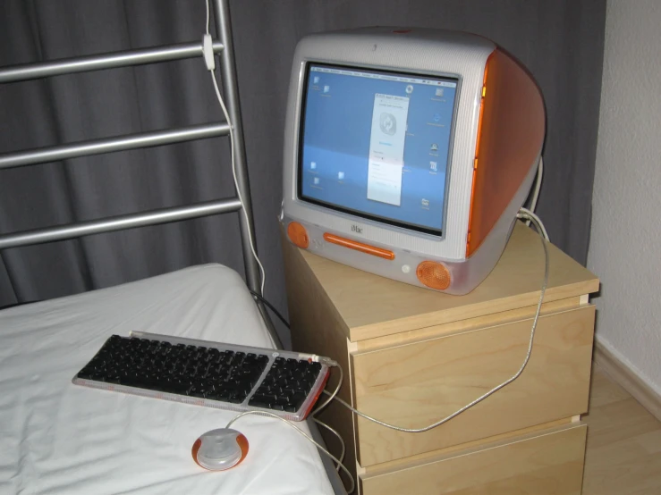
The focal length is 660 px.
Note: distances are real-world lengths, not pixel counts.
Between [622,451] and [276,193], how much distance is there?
926mm

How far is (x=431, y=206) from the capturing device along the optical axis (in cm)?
95

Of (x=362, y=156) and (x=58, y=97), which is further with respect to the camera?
(x=58, y=97)

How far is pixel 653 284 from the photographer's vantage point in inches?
56.4

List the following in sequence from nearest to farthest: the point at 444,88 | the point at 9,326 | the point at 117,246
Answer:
the point at 444,88 → the point at 9,326 → the point at 117,246

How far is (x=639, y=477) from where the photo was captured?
4.41 ft

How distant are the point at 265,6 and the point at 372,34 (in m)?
0.38

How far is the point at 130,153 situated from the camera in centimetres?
133

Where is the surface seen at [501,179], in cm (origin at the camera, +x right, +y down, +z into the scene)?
(25, -10, 96)

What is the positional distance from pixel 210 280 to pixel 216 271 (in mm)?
35

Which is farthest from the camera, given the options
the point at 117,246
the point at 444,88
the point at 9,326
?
the point at 117,246

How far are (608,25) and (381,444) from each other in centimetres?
105

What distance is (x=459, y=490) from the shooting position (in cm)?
106

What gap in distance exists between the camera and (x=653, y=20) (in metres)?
1.32

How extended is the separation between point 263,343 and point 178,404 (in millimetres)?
179

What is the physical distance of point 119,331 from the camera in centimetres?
107

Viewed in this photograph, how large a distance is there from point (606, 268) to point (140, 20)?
1.18 metres

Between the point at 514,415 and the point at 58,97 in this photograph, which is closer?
the point at 514,415

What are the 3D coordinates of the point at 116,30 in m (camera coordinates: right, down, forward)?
(-0.40, -0.40, 1.23)

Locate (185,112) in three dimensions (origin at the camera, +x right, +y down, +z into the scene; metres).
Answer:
(-0.29, -0.27, 1.32)

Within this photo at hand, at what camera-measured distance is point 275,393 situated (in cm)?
86

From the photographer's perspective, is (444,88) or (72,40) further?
(72,40)

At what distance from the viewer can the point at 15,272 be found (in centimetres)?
137
